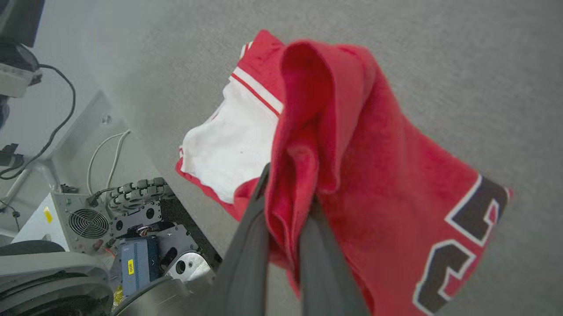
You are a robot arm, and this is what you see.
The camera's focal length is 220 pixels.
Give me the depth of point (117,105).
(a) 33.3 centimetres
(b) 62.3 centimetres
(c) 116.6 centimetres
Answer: (a) 33.3 centimetres
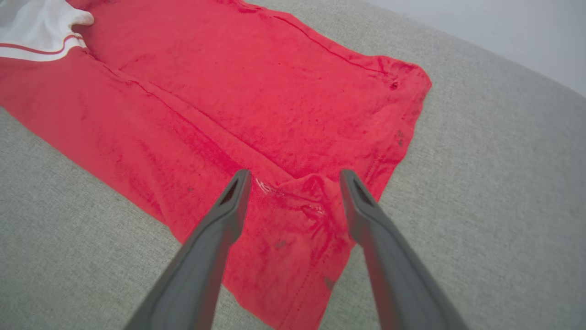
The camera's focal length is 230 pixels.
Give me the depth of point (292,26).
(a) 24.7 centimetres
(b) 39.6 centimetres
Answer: (a) 24.7 centimetres
